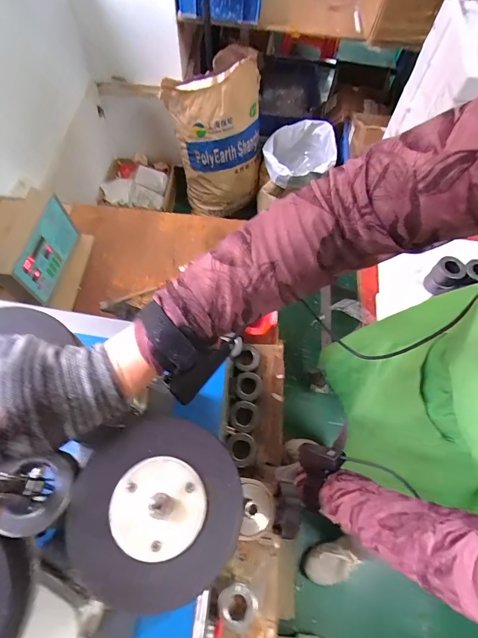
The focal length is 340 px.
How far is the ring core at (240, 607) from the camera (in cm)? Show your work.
Edge pixels: (238, 582), (238, 633)
True span ≈ 8.4 cm
Apparent span = 633 − 582 = 51 px
Depth = focal length × true span ÷ apparent span = 340 × 8.4 ÷ 51 = 56.0 cm
